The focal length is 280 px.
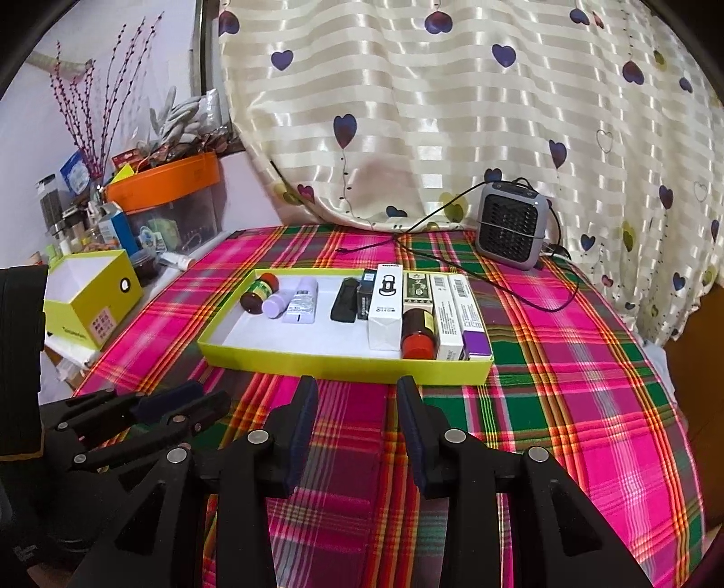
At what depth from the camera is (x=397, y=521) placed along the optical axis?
5.64 inches

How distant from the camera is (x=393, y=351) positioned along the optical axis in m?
0.268

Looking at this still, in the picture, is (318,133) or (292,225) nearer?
(318,133)

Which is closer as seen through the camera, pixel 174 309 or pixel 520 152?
pixel 174 309

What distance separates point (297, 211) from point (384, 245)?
21.7cm

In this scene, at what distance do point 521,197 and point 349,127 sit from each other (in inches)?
11.93

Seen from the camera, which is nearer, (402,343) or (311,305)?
(402,343)

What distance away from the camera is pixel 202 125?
45.2 centimetres

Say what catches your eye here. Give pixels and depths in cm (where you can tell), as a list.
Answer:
- white box (387, 312): 25.0 cm
- yellow box (91, 299)
- red-lidded jar (417, 337): 24.3 cm
- small grey heater (512, 231): 38.2 cm
- red cap (269, 280): 34.3 cm
- shallow yellow-green tray (344, 362): 22.8 cm

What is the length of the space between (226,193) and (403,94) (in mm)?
472

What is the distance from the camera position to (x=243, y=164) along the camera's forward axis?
0.549 m

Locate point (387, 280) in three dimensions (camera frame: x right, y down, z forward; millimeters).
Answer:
(29, -33, 296)

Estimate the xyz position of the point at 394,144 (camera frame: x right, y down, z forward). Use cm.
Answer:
(5.9, -28.7, 41.6)

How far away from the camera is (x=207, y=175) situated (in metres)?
0.488

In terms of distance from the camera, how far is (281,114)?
0.436m

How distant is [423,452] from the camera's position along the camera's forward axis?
0.073 meters

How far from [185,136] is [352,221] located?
0.409 m

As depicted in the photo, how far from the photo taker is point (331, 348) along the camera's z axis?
276 millimetres
